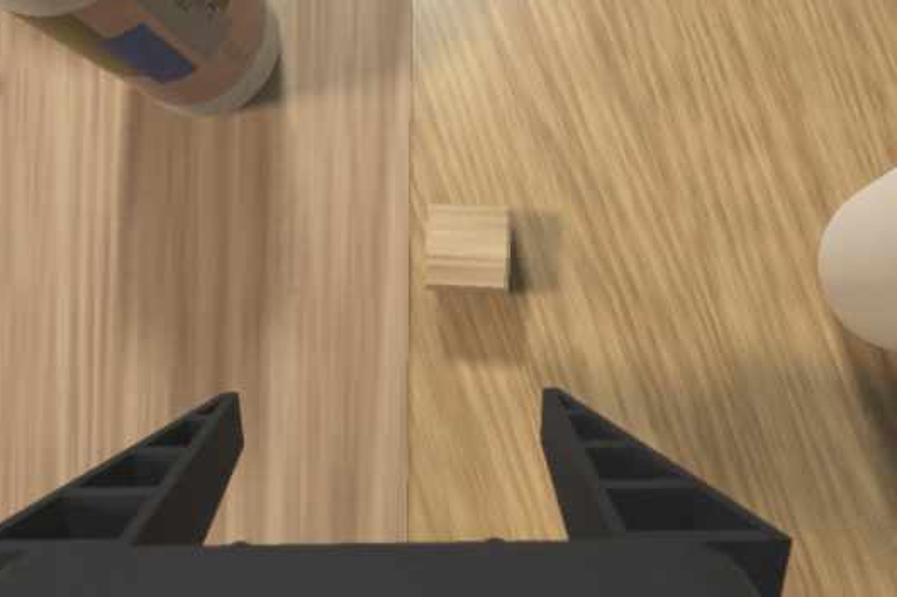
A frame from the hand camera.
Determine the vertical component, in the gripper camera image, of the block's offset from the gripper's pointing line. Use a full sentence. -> In tool coordinates, the vertical delta from the gripper's pointing axis to the block is 2.0 centimeters up.
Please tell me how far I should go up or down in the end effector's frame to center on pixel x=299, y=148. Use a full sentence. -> In the gripper's own frame, pixel x=299, y=148's up/down displacement from the approach line is 4.8 centimeters up.
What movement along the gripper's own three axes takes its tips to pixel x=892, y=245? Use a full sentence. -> Getting the fingertips onto pixel x=892, y=245 requires moving 13.5 centimeters right, 3.2 centimeters up and 3.7 centimeters forward.
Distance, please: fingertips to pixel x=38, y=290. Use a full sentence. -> The straight-line distance between the gripper tips and pixel x=38, y=290 is 19.9 centimeters.
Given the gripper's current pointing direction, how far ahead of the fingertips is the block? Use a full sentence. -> Projected onto the approach axis, the distance from the fingertips to the block comes to 8.1 centimeters.
